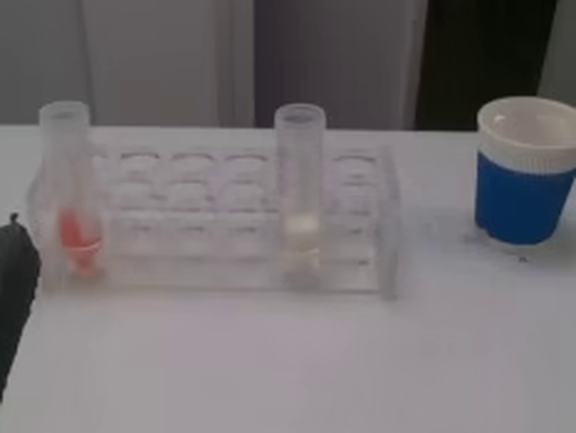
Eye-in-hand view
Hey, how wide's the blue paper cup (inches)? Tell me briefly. It's about 2.5 inches across.
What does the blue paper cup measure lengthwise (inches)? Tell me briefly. Somewhere around 3.9 inches.
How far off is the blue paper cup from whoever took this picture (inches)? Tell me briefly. The camera is 22.0 inches from the blue paper cup.
